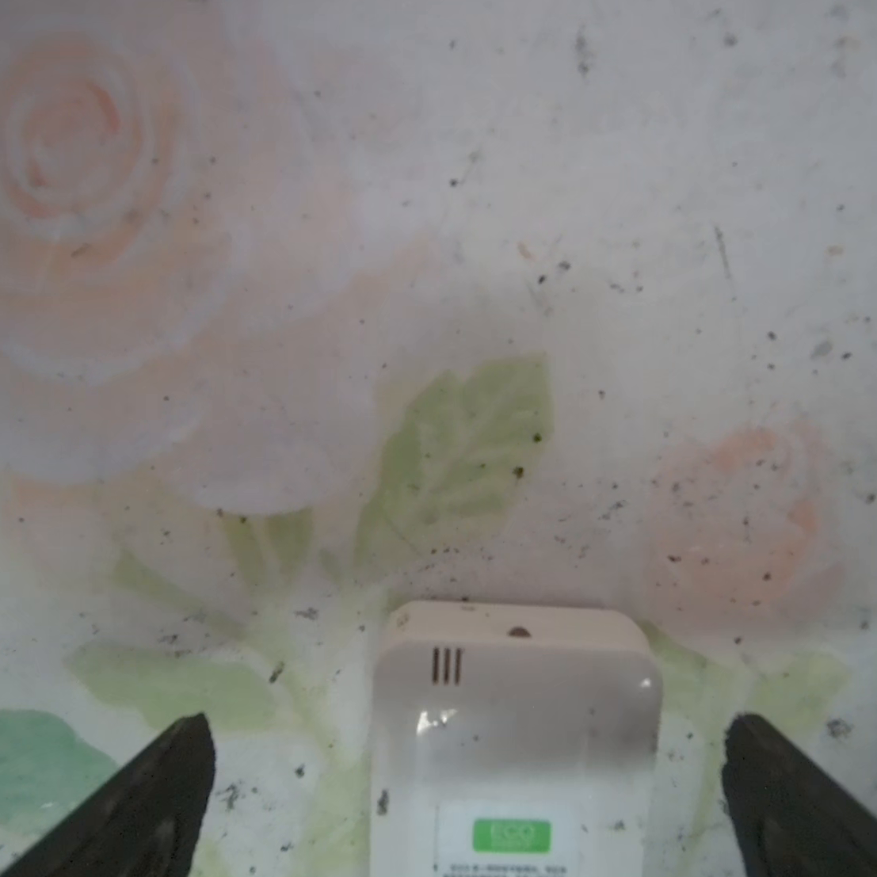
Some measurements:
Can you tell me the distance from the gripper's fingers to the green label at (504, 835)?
~2.5 centimetres

